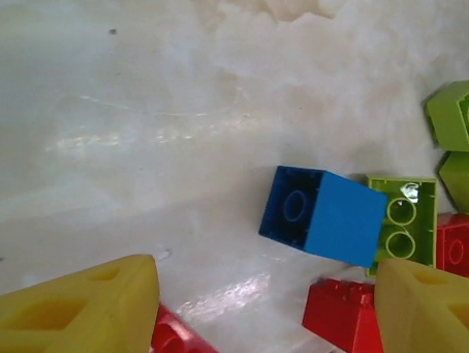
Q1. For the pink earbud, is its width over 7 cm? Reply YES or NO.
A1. not in frame

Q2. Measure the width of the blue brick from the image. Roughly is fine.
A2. 3 cm

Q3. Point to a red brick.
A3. column 345, row 314

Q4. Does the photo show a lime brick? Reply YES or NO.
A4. YES

